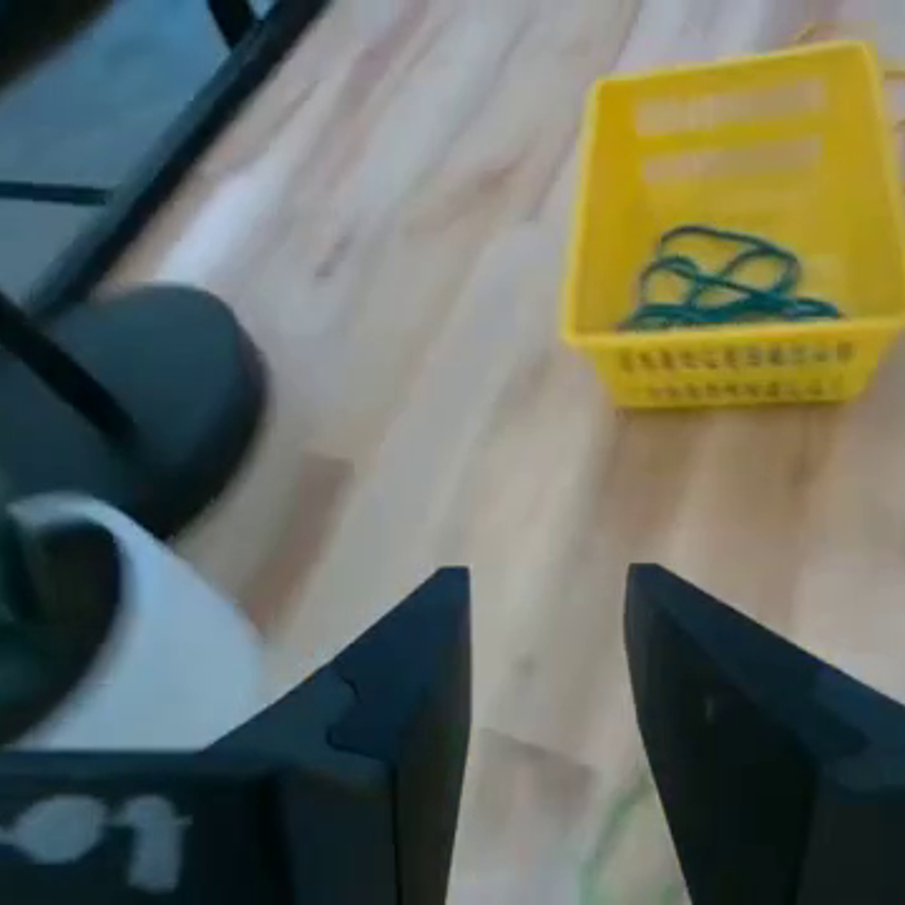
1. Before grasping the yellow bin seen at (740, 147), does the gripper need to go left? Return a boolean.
False
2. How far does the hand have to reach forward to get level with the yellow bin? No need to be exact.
29 cm.
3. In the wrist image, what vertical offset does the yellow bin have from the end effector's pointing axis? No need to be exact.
Up: 6 cm.
